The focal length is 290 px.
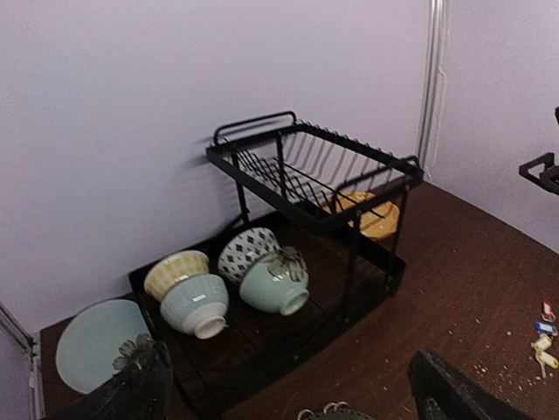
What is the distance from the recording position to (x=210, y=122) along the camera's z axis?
483 mm

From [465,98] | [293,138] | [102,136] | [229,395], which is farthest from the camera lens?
[465,98]

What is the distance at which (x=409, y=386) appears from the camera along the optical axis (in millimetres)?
356

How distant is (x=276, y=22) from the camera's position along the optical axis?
1.502ft

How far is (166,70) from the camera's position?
39.7 cm

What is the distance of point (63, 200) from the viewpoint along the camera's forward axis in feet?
1.260

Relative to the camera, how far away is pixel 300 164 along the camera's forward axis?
64.3 centimetres

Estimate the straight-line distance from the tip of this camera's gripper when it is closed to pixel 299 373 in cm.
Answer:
34.3

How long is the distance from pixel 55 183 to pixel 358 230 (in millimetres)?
455

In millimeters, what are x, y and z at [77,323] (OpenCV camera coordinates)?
(-385, 190, 420)

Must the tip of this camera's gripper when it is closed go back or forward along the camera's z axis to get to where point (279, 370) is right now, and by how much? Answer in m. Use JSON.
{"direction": "forward", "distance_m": 0.253}

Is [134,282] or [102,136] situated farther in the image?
[134,282]

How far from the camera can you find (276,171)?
1.903ft

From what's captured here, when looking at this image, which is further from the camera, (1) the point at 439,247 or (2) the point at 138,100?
(1) the point at 439,247

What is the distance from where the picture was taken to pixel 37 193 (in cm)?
35.2

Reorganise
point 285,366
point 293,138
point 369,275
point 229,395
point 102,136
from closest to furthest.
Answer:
point 229,395 < point 285,366 < point 102,136 < point 369,275 < point 293,138

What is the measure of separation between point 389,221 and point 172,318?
518 mm

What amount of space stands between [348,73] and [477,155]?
470 mm

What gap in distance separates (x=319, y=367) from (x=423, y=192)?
24.58 inches

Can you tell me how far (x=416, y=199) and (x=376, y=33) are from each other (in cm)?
46.1

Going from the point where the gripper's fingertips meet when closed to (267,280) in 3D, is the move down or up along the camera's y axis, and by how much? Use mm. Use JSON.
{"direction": "down", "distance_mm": 34}

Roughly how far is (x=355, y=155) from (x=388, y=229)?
0.213 metres

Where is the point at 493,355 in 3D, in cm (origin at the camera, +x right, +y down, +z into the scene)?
(34.1, 22.7, 37.1)

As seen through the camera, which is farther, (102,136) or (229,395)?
(102,136)

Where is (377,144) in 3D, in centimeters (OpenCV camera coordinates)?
(24.7, -20.4, 76.8)

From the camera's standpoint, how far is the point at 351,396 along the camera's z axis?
13.91 inches

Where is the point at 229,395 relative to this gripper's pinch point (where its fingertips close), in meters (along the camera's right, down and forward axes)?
(-0.071, 0.158, 0.209)
